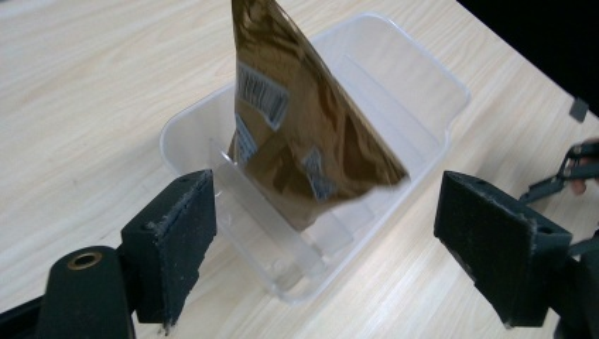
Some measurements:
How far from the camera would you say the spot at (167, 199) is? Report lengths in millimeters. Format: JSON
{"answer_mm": 76}
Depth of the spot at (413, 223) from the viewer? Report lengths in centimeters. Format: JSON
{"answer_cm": 30.6}
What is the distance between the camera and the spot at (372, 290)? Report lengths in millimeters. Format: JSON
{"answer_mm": 270}
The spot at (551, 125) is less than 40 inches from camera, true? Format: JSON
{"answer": true}
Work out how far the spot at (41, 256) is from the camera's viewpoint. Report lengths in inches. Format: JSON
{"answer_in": 8.8}
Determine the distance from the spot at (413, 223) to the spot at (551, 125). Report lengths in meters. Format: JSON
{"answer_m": 0.288}
